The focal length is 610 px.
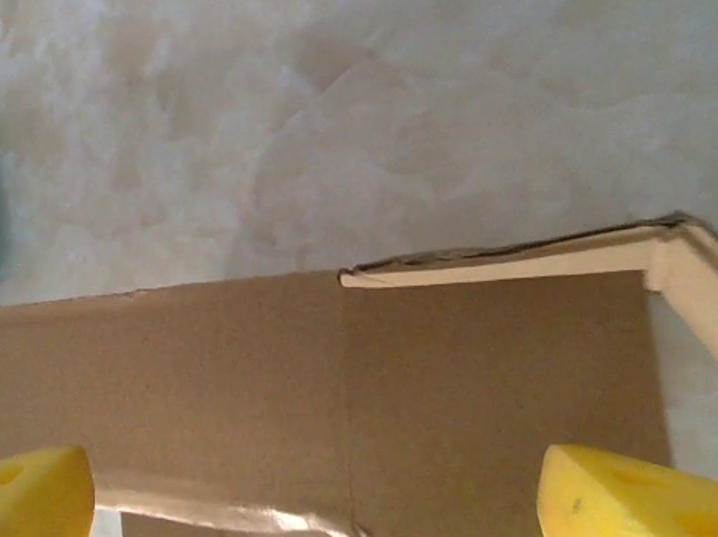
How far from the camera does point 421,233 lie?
26.3cm

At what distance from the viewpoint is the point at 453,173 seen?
0.26 meters

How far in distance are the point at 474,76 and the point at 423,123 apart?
28 mm

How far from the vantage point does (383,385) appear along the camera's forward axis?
11.4 centimetres

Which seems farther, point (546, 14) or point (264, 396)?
point (546, 14)

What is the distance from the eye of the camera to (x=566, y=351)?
0.361 feet

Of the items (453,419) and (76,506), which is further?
(453,419)

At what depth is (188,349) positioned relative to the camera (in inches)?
5.09

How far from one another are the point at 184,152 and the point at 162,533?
0.624ft

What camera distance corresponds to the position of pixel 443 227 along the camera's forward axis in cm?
26.0

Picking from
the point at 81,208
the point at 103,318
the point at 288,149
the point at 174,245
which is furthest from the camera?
the point at 81,208

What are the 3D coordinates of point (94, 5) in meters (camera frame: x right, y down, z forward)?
(-0.156, -0.155, 0.342)

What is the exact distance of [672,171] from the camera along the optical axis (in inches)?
8.94

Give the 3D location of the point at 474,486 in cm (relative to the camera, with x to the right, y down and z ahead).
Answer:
(2.0, 3.8, 10.9)

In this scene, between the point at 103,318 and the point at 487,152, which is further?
the point at 487,152

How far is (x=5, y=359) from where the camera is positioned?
15.1cm

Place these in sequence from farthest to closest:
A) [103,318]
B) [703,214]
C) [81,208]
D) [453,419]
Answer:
[81,208]
[703,214]
[103,318]
[453,419]

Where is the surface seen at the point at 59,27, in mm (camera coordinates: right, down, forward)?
(-182, -148, 353)

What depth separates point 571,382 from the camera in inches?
4.30

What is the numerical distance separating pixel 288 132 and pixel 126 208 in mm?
108

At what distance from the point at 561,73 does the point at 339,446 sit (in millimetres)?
187

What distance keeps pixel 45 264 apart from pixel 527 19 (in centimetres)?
29.5

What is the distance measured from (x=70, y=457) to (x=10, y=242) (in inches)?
13.27
